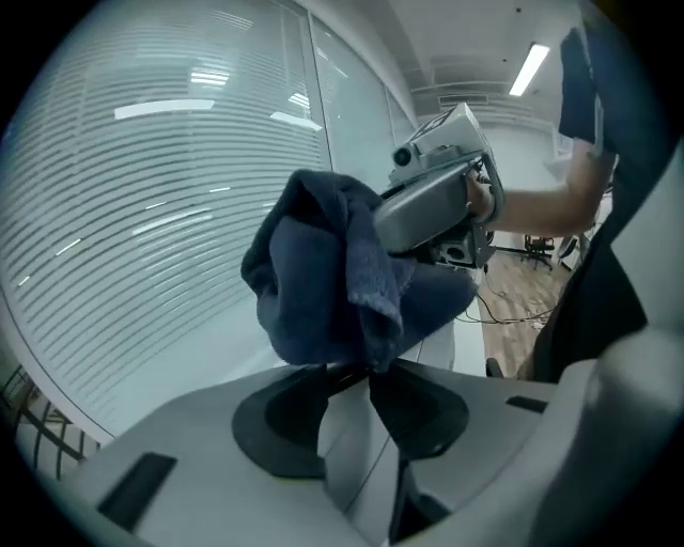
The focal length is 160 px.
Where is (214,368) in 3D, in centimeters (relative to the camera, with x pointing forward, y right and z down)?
(32.7, -35.1, 25.4)

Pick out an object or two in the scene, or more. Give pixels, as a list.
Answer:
- cloth (332, 283)

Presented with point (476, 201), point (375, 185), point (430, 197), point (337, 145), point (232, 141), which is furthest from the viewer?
point (375, 185)

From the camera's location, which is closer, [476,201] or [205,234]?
[476,201]

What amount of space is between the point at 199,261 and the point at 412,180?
448 millimetres

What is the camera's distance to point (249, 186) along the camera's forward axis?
38.7 centimetres

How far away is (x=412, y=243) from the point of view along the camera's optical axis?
7.8 cm

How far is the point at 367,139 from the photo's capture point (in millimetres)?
853

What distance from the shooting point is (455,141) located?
9.5cm

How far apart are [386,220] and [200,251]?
1.421 feet

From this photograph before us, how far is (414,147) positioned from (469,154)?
0.052 metres

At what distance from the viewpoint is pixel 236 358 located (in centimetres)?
38.4

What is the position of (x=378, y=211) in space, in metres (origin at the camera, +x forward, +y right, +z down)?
(0.073, 0.017, -0.030)

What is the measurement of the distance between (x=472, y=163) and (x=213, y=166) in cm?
51.0

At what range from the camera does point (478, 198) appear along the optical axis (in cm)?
10.4

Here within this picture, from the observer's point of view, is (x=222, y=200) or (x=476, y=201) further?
(x=222, y=200)

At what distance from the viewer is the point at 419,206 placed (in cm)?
7.5

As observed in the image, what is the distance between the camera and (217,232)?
1.105 ft
